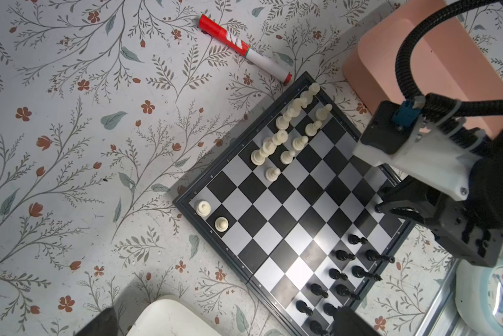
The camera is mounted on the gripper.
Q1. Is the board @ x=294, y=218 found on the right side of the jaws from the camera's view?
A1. Yes.

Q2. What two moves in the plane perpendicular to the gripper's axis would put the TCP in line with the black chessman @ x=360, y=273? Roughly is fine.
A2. Go 7 inches right and 5 inches down.

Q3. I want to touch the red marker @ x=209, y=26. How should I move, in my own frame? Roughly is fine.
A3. Left 1 inch; up 6 inches; forward 12 inches.

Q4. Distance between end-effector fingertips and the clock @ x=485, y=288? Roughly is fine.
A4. 16 inches.

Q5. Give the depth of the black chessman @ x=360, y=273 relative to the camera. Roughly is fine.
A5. 11 inches.

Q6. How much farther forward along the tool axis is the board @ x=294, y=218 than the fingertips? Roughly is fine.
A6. 7 inches.

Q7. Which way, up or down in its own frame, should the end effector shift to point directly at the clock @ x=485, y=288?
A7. Move down.

